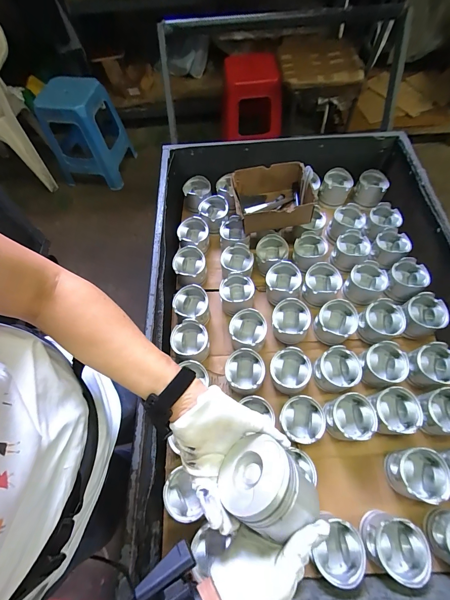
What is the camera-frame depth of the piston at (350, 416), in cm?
65.7
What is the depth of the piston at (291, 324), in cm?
74.6
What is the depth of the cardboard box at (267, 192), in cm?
84.4
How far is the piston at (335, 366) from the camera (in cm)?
69.1
